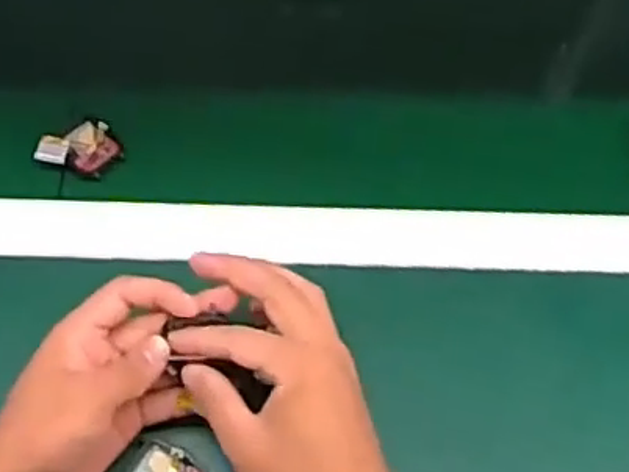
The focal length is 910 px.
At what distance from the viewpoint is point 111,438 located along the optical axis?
18.55 inches

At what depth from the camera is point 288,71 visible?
91.4 cm

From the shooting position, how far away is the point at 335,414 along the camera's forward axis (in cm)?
43.0

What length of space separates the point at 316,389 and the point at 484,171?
0.261 m

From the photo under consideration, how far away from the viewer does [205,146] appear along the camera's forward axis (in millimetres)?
616

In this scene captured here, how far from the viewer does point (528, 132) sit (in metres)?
0.626

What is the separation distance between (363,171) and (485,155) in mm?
82

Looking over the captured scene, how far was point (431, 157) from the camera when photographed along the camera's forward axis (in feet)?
2.088

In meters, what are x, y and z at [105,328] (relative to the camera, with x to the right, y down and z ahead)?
(-0.109, 0.049, 0.468)

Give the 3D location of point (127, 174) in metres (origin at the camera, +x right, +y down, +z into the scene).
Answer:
(-0.123, -0.040, 0.593)

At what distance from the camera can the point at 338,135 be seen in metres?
0.641

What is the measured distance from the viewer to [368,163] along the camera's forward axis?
2.097ft

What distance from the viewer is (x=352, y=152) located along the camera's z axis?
64.0cm

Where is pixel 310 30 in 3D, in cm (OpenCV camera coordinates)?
(-0.6, -20.3, 91.8)
